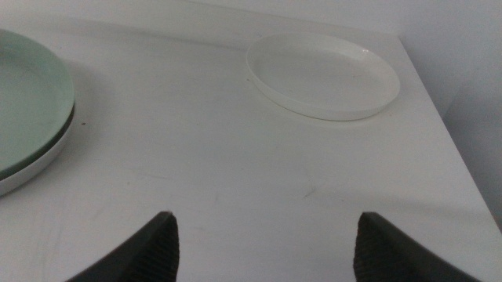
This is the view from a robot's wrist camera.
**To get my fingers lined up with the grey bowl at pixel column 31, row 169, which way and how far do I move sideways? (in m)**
Looks like 0.166 m to the left.

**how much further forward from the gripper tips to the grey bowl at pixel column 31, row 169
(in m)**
Close to 0.134 m.

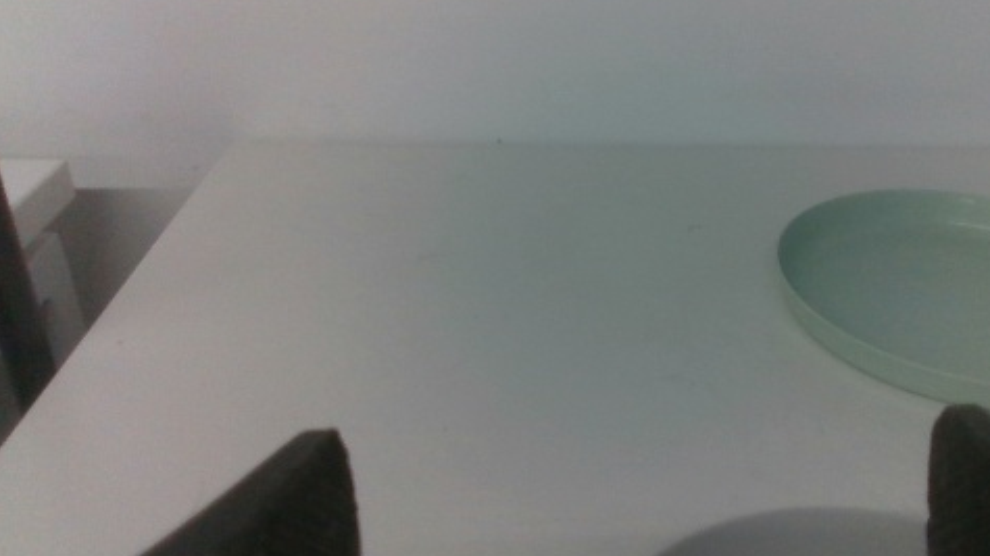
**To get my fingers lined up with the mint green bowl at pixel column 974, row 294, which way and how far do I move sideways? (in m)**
Looks like 0.175 m to the right.

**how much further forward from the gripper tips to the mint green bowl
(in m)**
Close to 0.333 m.

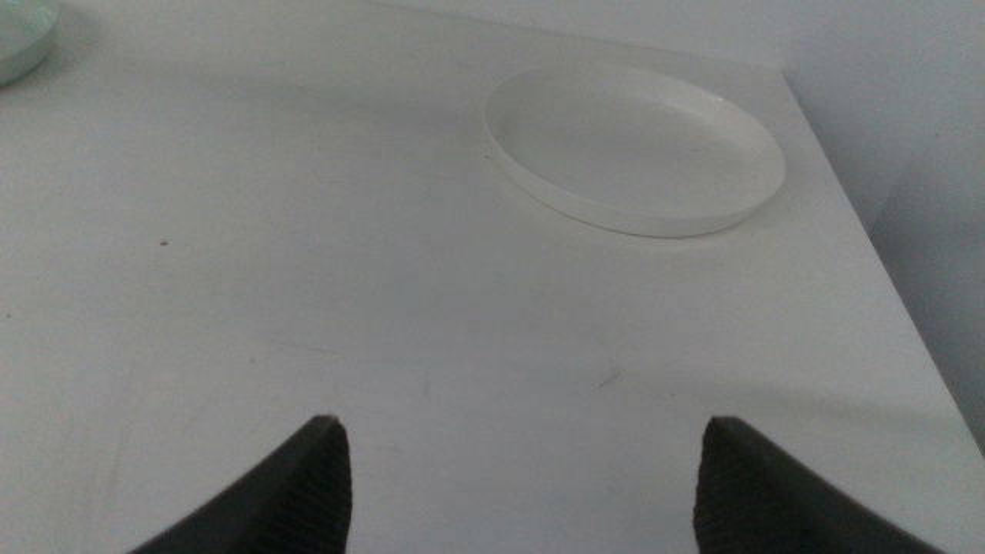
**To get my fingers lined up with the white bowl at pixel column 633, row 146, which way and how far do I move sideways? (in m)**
Looks like 0.083 m to the right.

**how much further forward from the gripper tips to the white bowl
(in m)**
Close to 0.349 m.

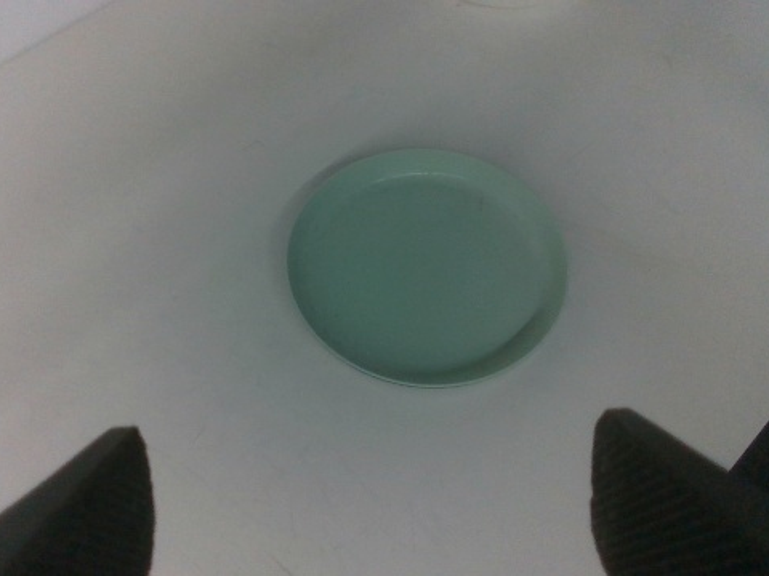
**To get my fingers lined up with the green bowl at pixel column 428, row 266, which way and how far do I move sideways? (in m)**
Looks like 0.048 m to the right.

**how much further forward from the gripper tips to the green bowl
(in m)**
Close to 0.370 m.

